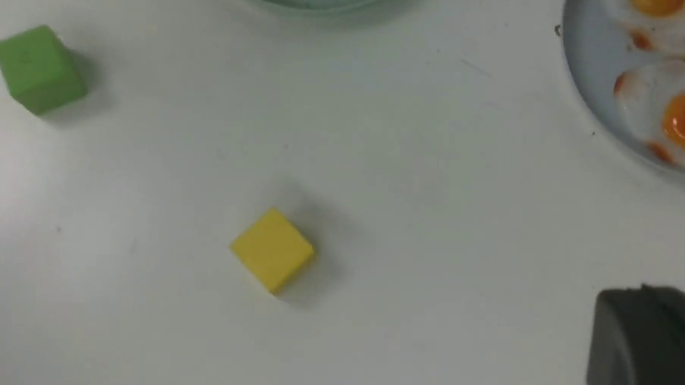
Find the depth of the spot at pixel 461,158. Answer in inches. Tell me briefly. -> It's roughly 17.3 inches from the lens.
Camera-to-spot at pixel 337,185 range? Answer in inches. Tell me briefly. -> Depth: 17.2 inches.
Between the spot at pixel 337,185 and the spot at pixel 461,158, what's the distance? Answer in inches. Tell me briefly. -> Around 3.2 inches.
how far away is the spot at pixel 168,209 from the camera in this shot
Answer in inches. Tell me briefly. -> About 17.0 inches from the camera.
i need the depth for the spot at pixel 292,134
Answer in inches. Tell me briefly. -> Depth: 17.4 inches.
